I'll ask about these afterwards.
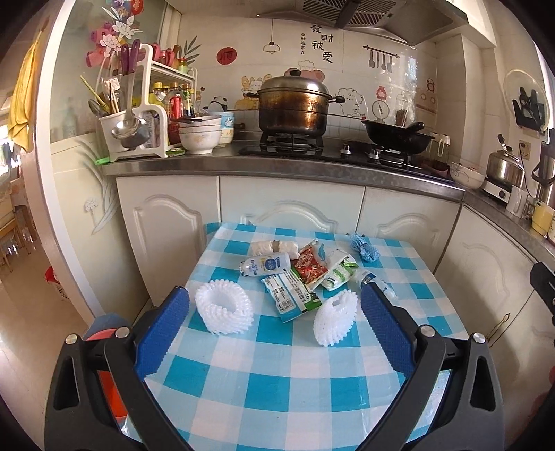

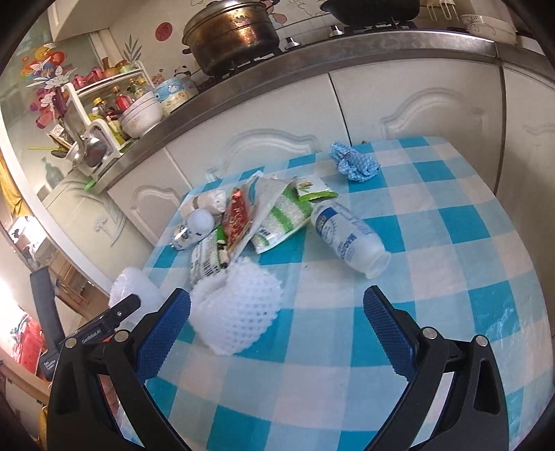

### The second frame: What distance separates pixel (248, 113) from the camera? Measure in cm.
37.9

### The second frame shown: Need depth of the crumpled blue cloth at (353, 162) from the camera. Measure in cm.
28.9

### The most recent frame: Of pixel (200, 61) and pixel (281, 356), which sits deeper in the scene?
pixel (200, 61)

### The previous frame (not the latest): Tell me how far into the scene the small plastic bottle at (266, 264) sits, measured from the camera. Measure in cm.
39.8

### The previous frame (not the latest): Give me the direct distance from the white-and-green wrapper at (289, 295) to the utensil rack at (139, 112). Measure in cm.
64.1

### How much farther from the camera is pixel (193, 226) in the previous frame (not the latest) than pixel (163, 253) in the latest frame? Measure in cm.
28.2

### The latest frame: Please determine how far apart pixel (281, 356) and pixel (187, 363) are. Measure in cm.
11.0

